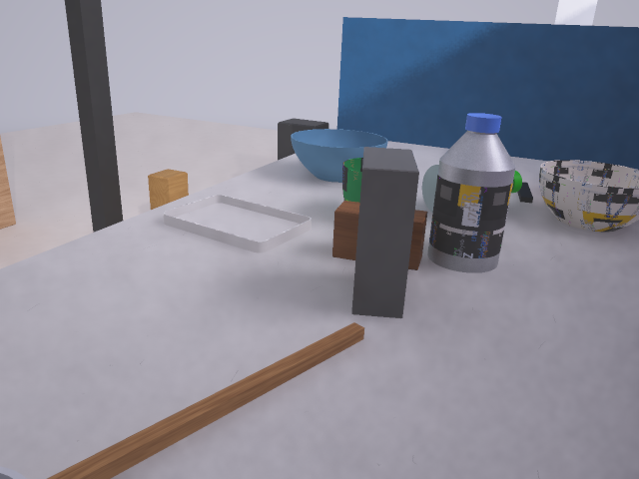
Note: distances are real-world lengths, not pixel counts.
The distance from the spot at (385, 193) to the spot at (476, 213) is 13.7cm.
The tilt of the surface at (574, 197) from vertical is 12 degrees.
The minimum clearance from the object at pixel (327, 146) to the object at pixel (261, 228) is 14.5cm.
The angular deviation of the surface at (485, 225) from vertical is 0 degrees.
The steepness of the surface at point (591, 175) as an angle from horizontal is 80 degrees.
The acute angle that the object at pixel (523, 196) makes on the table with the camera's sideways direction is 75 degrees.
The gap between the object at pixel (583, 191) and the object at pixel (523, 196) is 3.0cm.
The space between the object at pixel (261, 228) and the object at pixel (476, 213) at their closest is 13.2cm.
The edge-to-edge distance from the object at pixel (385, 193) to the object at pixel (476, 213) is 5.3cm.
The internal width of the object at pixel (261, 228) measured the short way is 9.2cm.
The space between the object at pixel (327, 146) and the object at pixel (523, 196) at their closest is 19.7cm.
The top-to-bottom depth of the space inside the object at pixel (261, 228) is 1.0cm.
